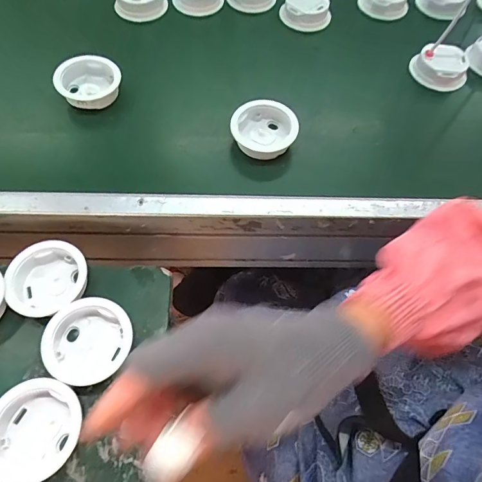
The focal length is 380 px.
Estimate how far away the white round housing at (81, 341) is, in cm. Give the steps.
Endpoints: (40, 343), (132, 343)
Physical span ≈ 8.1 cm
Apparent span = 132 - 40 = 92 px
Depth = focal length * physical span / apparent span = 380 * 8.1 / 92 = 33.5 cm
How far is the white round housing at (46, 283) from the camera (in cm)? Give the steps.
Endpoints: (4, 279), (87, 279)
Physical span ≈ 7.9 cm
Apparent span = 87 - 4 = 83 px
Depth = focal length * physical span / apparent span = 380 * 7.9 / 83 = 36.2 cm
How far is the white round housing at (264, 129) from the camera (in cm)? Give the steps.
Endpoints: (229, 128), (299, 128)
Physical span ≈ 7.7 cm
Apparent span = 299 - 229 = 70 px
Depth = focal length * physical span / apparent span = 380 * 7.7 / 70 = 41.8 cm
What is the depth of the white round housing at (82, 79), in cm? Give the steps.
Endpoints: (52, 80), (121, 80)
Physical span ≈ 8.2 cm
Apparent span = 121 - 52 = 69 px
Depth = focal length * physical span / apparent span = 380 * 8.2 / 69 = 45.2 cm
